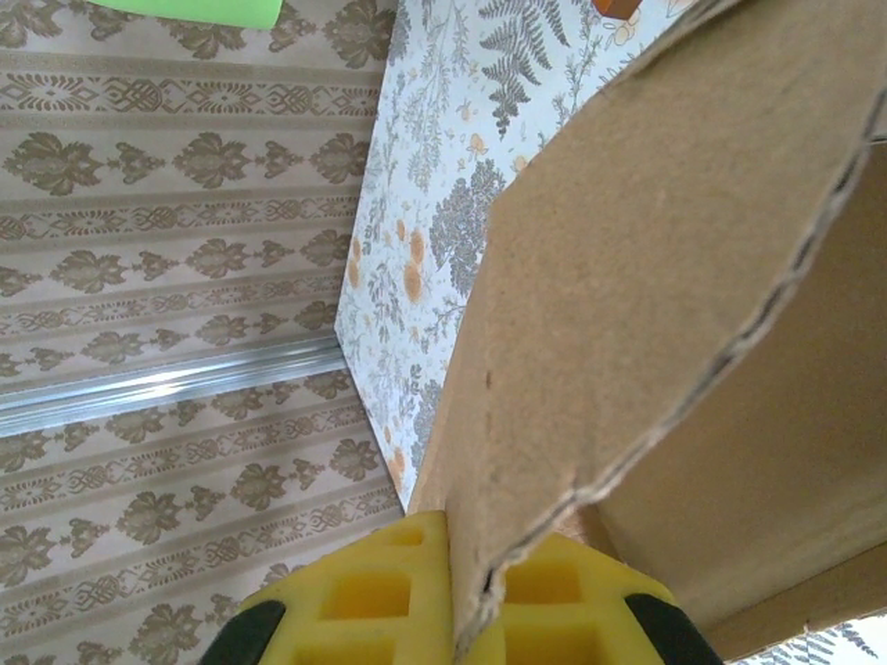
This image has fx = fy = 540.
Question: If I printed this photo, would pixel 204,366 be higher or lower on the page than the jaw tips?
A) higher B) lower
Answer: A)

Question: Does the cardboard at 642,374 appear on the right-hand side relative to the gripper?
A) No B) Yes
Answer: B)

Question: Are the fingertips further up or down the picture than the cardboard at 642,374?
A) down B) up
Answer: A)

